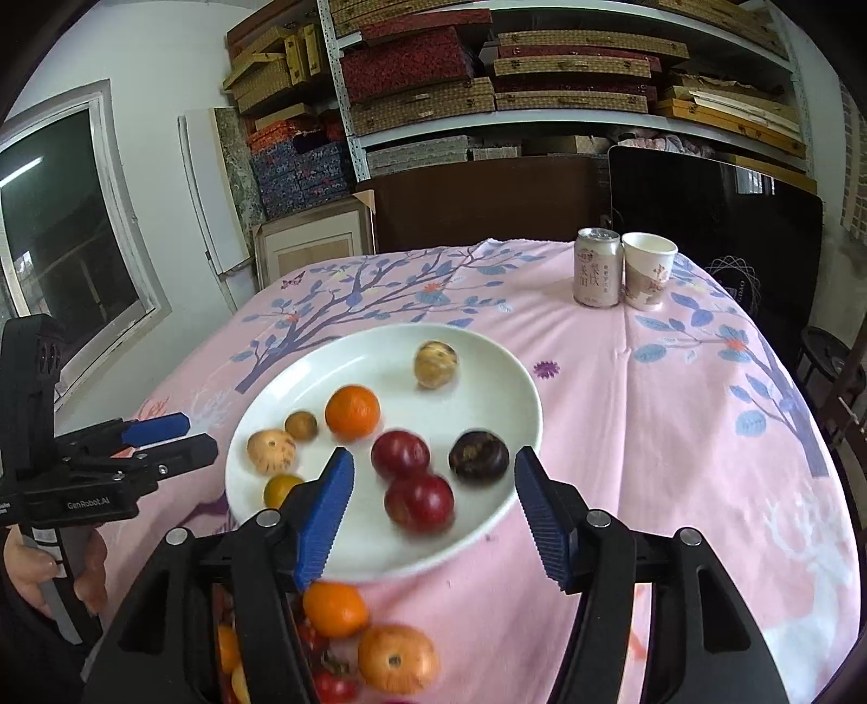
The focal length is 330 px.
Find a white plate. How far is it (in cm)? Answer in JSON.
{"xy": [492, 394], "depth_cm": 27.4}
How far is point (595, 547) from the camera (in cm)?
6.6
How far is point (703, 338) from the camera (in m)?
0.280
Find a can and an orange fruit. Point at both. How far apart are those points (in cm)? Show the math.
Can: pixel (597, 279), depth ≈ 35.9 cm
Orange fruit: pixel (353, 406), depth ≈ 25.2 cm
Difference in the image plane ≈ 29.2 cm
Depth difference = 35.9 - 25.2 = 10.7 cm
Distance = √(difference in the image plane² + depth difference²) = √(29.2² + 10.7²) = 31.1 cm
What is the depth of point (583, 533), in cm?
7.0
